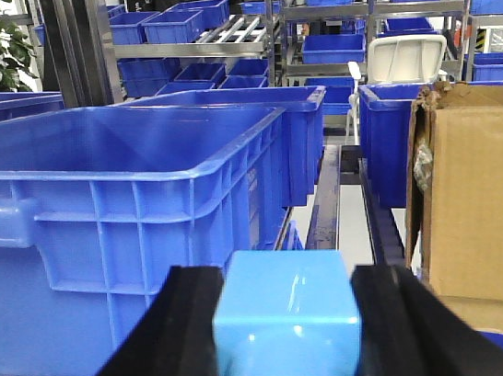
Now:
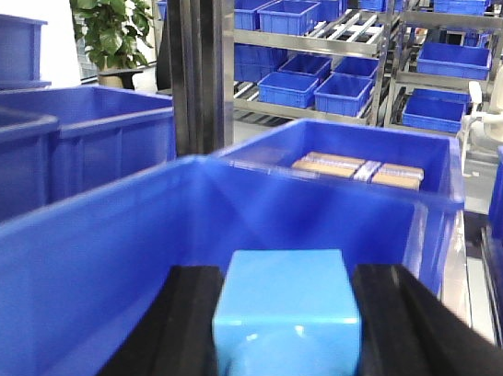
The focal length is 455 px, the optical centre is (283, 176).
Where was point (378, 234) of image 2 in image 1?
hidden
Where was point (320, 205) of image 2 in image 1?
[204, 127]
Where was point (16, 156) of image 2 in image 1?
out of view
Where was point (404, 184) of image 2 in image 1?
hidden
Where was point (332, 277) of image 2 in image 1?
on the gripper
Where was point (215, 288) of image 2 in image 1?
on the gripper
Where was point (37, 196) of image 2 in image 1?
out of view
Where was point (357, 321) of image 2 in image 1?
on the gripper
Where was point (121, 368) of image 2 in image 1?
on the gripper
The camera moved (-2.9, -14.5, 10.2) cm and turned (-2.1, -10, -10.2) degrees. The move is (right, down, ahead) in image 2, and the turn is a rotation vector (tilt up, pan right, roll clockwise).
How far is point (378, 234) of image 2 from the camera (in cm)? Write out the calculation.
Match in image 1: hidden, so can't triangulate
Depth by eye ≈ 57.1 cm
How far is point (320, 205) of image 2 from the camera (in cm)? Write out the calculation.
Match in image 1: (204, 127)
Lens distortion: small
Without the rotation = (204, 127) rotated by (2.1, 10, 10.2) degrees = (295, 105)
Disparity in y = 105 - 205 = -100 px
Pixels from centre = 105 - 176 = -71 px
Depth = (focal length · move down - pixels from centre · move ahead) / disparity = (455 · (-14.5) - (-71) · 10.2) / (-100) = (-6597.5 - (-724.2)) / (-100) = -5873.3 / (-100) = 58.7 cm
